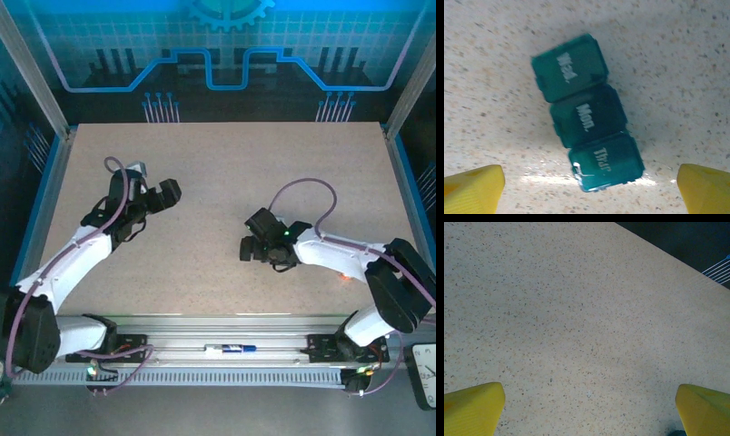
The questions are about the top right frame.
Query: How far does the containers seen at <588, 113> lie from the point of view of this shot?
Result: About 0.099 metres.
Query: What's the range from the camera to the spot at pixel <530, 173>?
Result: About 0.133 metres.
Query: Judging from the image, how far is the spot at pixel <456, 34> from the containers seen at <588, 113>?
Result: About 0.119 metres.
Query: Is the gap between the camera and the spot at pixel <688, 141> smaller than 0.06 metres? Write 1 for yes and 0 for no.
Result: 0
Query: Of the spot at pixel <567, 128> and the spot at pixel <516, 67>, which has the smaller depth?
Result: The spot at pixel <567, 128>.
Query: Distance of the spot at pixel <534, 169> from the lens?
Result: About 0.132 metres.
